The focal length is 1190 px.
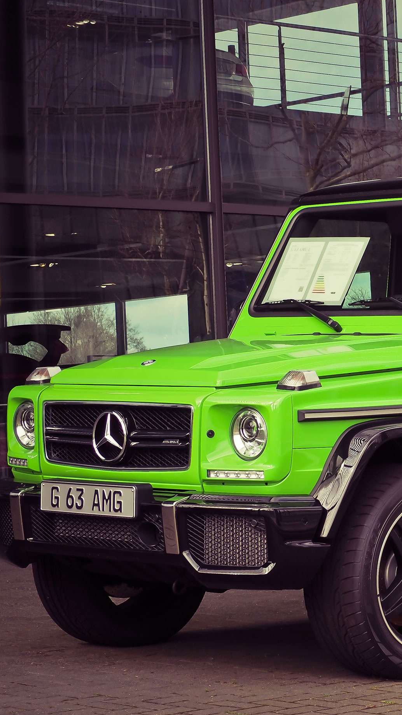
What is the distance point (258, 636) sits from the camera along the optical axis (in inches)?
242

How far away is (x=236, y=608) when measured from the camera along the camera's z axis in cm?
704

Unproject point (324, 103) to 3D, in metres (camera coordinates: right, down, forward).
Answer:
(1.31, -2.69, 12.65)

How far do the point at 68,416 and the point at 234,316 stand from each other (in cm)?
206

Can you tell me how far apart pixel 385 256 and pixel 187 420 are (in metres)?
1.90

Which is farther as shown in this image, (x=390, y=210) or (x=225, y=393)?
(x=390, y=210)

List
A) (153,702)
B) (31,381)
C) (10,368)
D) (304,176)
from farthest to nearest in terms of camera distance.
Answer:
1. (304,176)
2. (10,368)
3. (31,381)
4. (153,702)

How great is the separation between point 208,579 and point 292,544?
39 cm

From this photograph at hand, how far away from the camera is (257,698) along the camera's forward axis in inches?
187

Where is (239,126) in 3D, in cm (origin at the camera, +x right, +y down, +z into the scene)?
(39, -231, 1191)

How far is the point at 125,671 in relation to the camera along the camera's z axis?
5355mm

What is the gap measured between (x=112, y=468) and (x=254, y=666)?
3.72 ft

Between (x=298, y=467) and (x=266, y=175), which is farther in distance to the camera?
(x=266, y=175)

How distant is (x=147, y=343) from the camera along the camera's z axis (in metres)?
11.2

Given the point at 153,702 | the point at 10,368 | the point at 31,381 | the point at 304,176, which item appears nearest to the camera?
the point at 153,702

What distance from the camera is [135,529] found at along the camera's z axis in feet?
16.2

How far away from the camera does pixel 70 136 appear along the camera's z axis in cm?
1084

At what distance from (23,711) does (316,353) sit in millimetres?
1919

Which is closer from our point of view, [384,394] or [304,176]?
[384,394]

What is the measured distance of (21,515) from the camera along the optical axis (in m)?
5.33

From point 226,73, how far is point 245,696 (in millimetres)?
8233

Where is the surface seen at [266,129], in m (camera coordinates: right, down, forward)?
(0.67, -2.33, 12.15)

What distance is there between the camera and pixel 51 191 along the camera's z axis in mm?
10722
